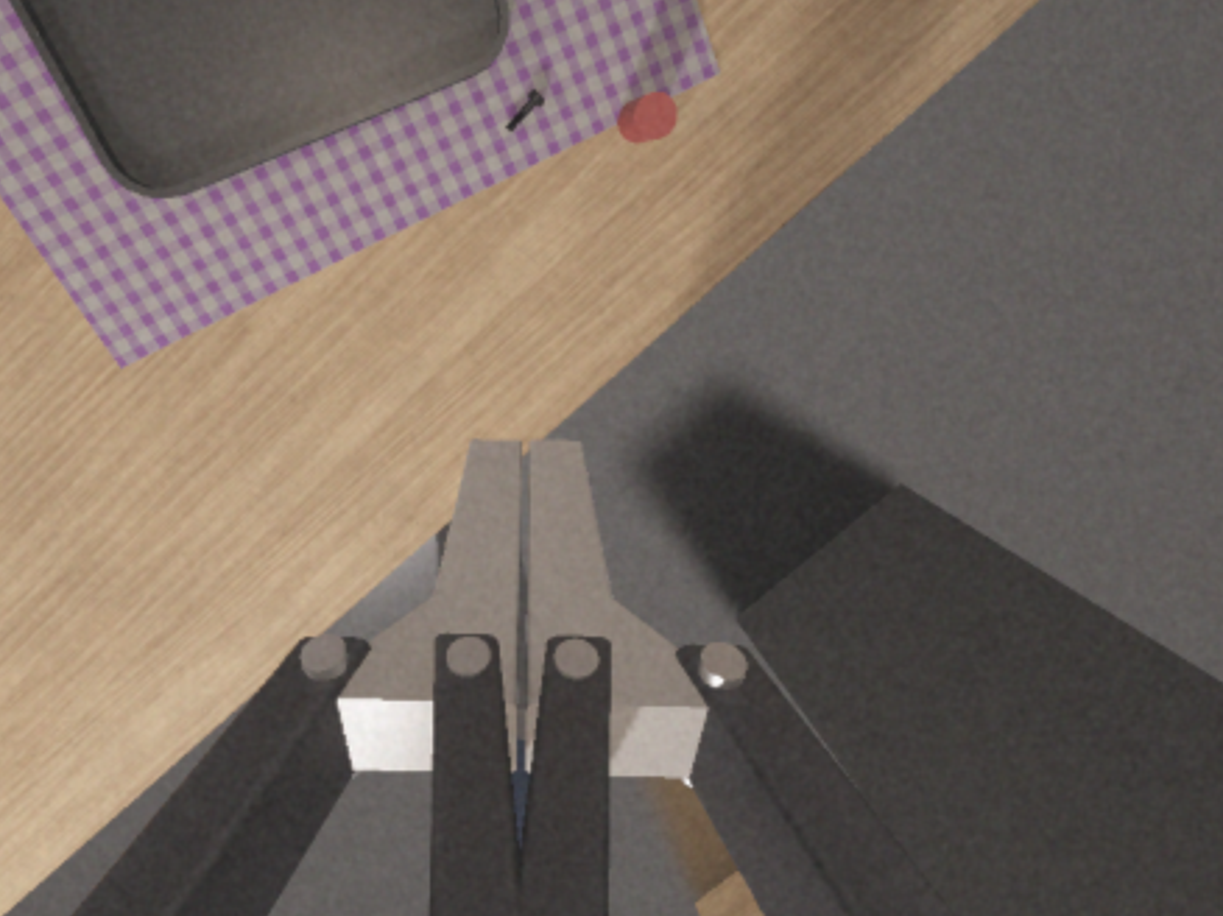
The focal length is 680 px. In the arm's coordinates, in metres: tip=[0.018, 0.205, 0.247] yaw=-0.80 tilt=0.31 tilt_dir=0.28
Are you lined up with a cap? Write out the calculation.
Cap: pixel (649, 118)
Going straight down, the gripper lands at: (451, 268)
Offset right in the picture: about 0.100 m
Offset up in the picture: about 0.079 m
Picture right, in the arm's axes = (cos(yaw), sin(yaw)) = (cos(-0.80), sin(-0.80)) = (0.697, -0.717)
Picture up, in the arm's axes = (-sin(yaw), cos(yaw)) = (0.717, 0.697)
Move = offset right * picture right + offset up * picture up = 0.100 * (0.697, -0.717) + 0.079 * (0.717, 0.697) = (0.126, -0.017) m
Goal = tip + move = (0.018, 0.205) + (0.126, -0.017) = (0.144, 0.188) m
Distance to move = sqrt(0.126^2 + (-0.017)^2) = 0.127 m
Lined up (within 0.02 m)? 0.127 >= 0.02, so no
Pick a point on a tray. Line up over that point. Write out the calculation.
Tray: pixel (275, 23)
Going straight down, the gripper lands at: (451, 268)
Offset right in the picture: about -0.085 m
Offset up in the picture: about 0.120 m
Picture right, in the arm's axes = (cos(yaw), sin(yaw)) = (cos(-0.80), sin(-0.80)) = (0.697, -0.717)
Picture up, in the arm's axes = (-sin(yaw), cos(yaw)) = (0.717, 0.697)
Move = offset right * picture right + offset up * picture up = -0.085 * (0.697, -0.717) + 0.120 * (0.717, 0.697) = (0.027, 0.145) m
Goal = tip + move = (0.018, 0.205) + (0.027, 0.145) = (0.045, 0.350) m
Distance to move = sqrt(0.027^2 + 0.145^2) = 0.147 m
Lined up before moving (within 0.02 m)? 0.147 >= 0.02, so no
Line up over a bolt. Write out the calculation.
Bolt: pixel (526, 110)
Going straight down, the gripper lands at: (451, 268)
Offset right in the picture: about 0.041 m
Offset up in the picture: about 0.083 m
Picture right, in the arm's axes = (cos(yaw), sin(yaw)) = (cos(-0.80), sin(-0.80)) = (0.697, -0.717)
Picture up, in the arm's axes = (-sin(yaw), cos(yaw)) = (0.717, 0.697)
Move = offset right * picture right + offset up * picture up = 0.041 * (0.697, -0.717) + 0.083 * (0.717, 0.697) = (0.088, 0.028) m
Goal = tip + move = (0.018, 0.205) + (0.088, 0.028) = (0.106, 0.233) m
Distance to move = sqrt(0.088^2 + 0.028^2) = 0.092 m
Lined up before moving (within 0.02 m)? 0.092 >= 0.02, so no
